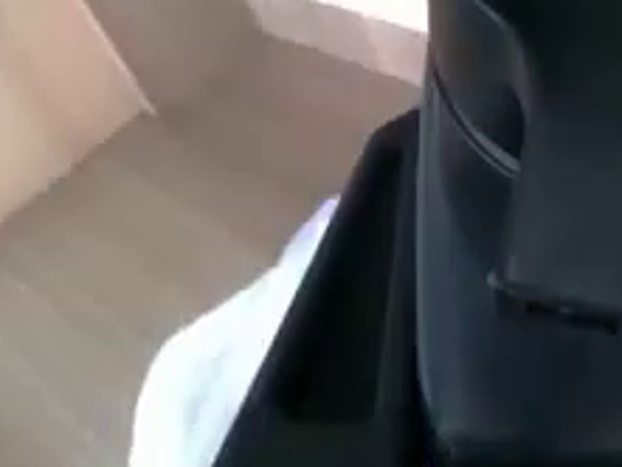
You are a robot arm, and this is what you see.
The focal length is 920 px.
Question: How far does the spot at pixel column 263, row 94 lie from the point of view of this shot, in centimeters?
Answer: 91.1 centimeters

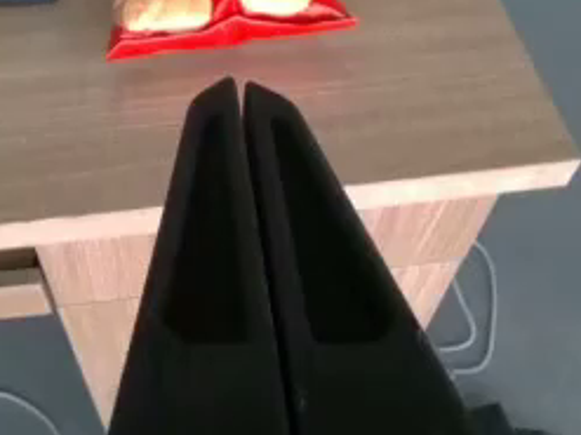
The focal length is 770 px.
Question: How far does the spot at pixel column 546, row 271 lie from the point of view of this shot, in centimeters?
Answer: 132.1 centimeters

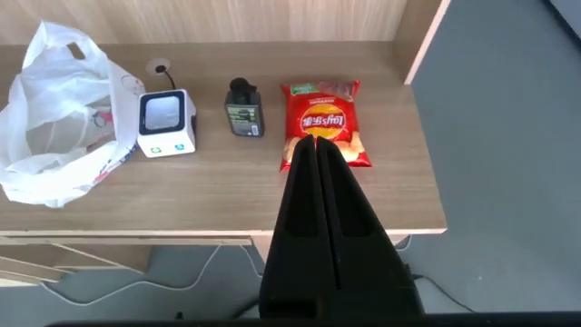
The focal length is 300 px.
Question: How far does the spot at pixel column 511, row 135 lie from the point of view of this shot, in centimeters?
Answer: 144.5 centimeters

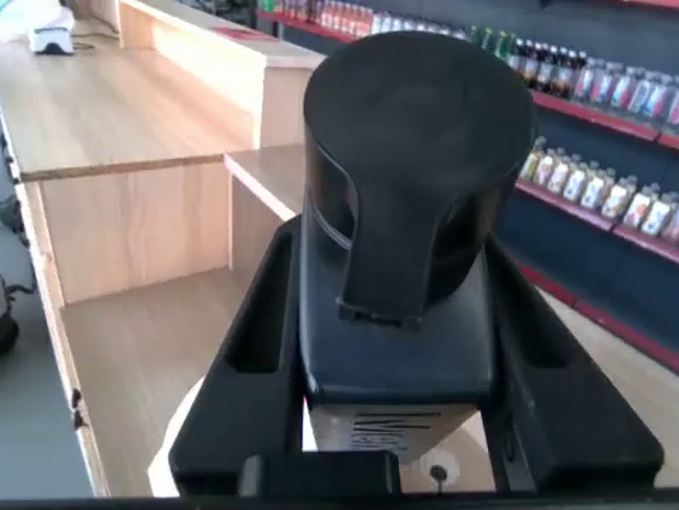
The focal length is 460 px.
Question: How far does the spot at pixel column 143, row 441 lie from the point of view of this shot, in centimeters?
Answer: 64.0 centimeters

